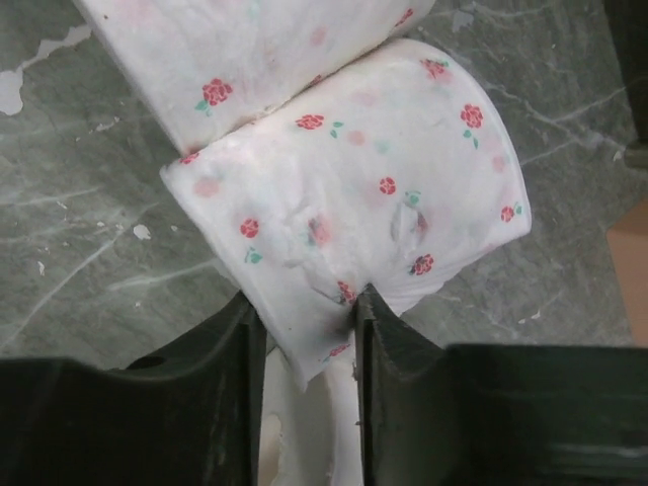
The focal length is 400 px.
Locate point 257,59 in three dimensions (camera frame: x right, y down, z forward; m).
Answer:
(-0.022, -0.053, 0.116)

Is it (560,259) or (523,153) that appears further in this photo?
(560,259)

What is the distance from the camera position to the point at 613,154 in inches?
12.65

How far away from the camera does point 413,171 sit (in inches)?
5.20

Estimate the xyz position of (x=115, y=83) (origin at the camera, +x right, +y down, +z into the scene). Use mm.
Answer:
(-99, -72, 181)

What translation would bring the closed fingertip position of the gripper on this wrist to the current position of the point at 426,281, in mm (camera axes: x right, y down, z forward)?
(39, -1, 0)

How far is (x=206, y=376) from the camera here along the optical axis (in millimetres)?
61

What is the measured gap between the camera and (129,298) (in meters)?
0.203

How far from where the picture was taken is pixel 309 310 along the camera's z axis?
0.410ft

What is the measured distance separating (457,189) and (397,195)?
23 mm

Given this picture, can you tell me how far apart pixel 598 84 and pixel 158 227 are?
0.326 m

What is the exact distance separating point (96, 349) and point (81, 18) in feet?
0.511

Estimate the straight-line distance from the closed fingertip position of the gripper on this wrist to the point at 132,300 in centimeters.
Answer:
11.4

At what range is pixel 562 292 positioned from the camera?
333mm

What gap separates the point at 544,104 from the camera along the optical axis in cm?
28.2

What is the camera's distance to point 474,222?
0.144 m

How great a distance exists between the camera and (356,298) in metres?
0.130

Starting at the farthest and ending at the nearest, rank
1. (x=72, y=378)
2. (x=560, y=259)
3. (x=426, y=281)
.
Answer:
(x=560, y=259) → (x=426, y=281) → (x=72, y=378)

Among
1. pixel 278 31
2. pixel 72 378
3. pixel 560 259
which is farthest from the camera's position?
pixel 560 259

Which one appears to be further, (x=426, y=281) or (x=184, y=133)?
(x=426, y=281)

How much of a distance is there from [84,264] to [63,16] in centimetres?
11.0

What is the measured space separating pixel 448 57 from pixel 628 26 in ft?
0.834

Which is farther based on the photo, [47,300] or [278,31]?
[47,300]

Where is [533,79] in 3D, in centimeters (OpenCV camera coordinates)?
(14.0, -11.1, 27.3)

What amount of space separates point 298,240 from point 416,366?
0.200ft

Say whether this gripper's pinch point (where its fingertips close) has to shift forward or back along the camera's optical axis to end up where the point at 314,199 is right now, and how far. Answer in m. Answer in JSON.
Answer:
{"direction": "back", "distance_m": 0.028}

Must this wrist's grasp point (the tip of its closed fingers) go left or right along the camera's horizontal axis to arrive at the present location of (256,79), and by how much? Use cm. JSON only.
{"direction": "left", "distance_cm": 2.0}
